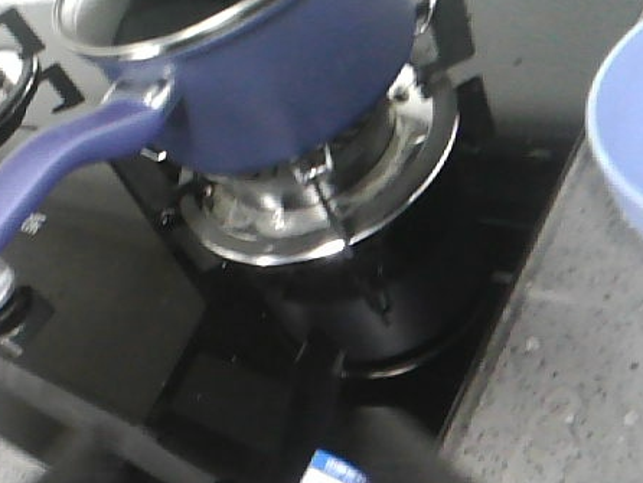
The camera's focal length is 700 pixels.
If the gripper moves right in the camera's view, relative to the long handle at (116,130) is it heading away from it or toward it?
Away from it
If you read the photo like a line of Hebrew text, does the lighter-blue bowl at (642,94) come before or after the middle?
Before
